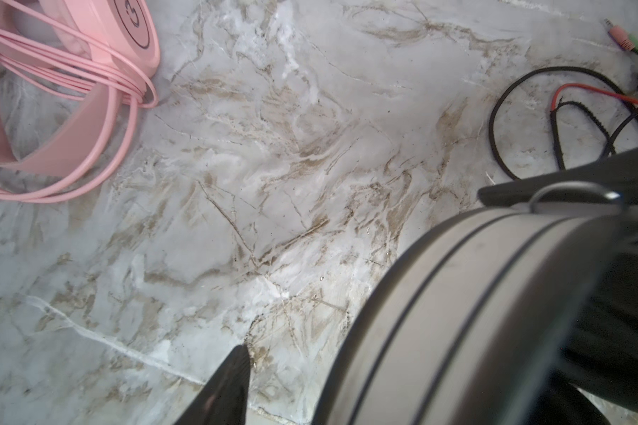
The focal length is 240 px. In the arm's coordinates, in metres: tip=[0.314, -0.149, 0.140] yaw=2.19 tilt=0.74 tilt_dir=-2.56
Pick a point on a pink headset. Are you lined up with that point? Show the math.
Pink headset: at (106, 67)
Going straight down, the gripper lands at: (311, 361)
Gap right in the image: about -0.174 m
Gap up in the image: about 0.201 m
Image right, in the arm's axes = (cos(yaw), sin(yaw)) = (cos(2.19), sin(2.19)) = (-0.580, 0.814)
Image up, in the arm's axes = (-sin(yaw), cos(yaw)) = (-0.814, -0.580)
Move = gap right * image right + gap up * image up = -0.174 * (-0.580, 0.814) + 0.201 * (-0.814, -0.580) = (-0.063, -0.258) m
Target = tip + move = (0.314, -0.149) + (-0.063, -0.258) = (0.251, -0.407) m
Distance to move = sqrt((-0.063)^2 + (-0.258)^2) = 0.266 m
Lined up (within 0.02 m)? 0.266 >= 0.02, so no
